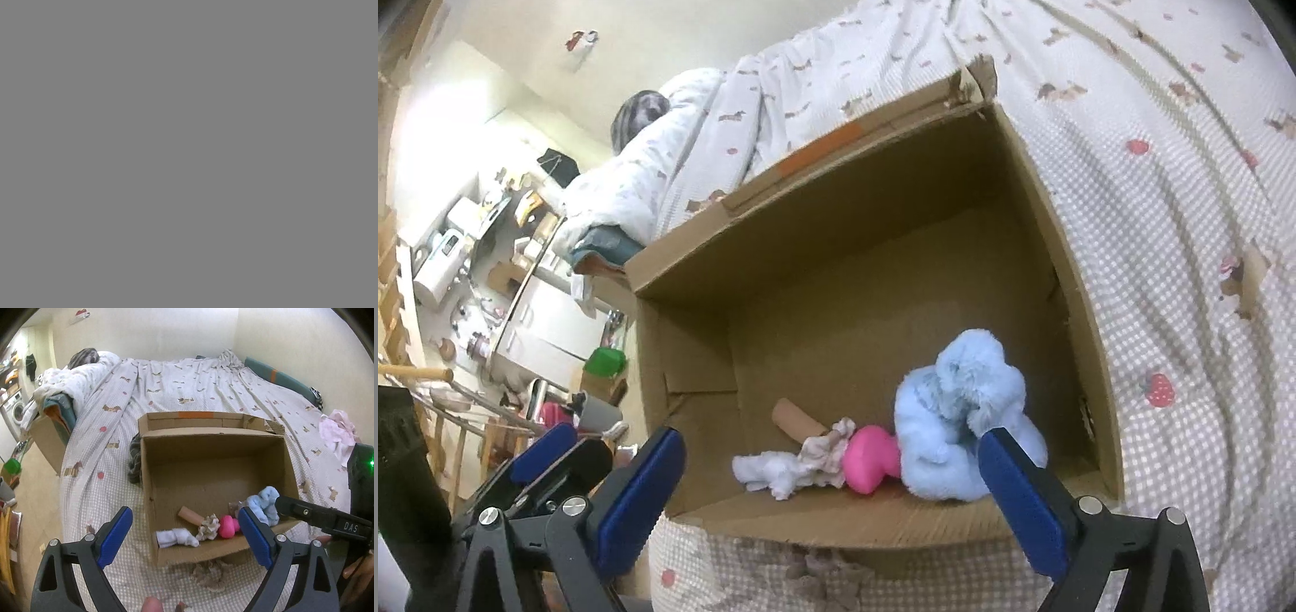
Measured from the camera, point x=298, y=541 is 0.222 metres away.
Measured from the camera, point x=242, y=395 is 0.694 metres away.
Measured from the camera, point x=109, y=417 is 0.438 metres away.
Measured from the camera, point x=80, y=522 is 0.237 metres away.
